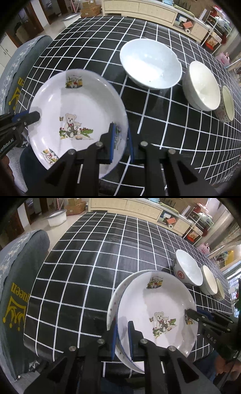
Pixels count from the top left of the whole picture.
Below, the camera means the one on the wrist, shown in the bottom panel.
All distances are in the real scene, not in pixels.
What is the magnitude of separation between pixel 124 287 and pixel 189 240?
6.746ft

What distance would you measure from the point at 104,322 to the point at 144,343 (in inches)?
4.19

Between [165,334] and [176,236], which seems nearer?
[165,334]

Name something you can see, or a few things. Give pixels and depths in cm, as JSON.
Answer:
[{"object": "counter", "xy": [90, 261], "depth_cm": 19.6}, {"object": "teddy-bear plate", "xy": [156, 309], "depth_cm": 16.6}, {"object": "speckled plate", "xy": [112, 303], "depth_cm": 12.7}]

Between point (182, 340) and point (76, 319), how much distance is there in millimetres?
219

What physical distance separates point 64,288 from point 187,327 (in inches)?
10.93

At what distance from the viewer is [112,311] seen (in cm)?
12.4

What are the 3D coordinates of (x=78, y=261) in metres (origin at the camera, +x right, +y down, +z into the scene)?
(-0.106, -0.089, 0.189)

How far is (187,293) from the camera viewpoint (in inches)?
6.48

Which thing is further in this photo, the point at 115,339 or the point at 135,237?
the point at 135,237

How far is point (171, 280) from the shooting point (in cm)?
16.3

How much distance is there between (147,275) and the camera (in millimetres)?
147

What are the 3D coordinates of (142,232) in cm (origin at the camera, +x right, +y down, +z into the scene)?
(7.7, -25.6, 27.8)

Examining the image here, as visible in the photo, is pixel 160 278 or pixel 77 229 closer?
pixel 160 278

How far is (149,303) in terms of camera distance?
6.43 inches

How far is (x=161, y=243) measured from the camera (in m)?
0.277

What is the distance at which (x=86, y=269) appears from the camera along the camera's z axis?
0.617 feet

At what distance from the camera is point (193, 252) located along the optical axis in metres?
0.342
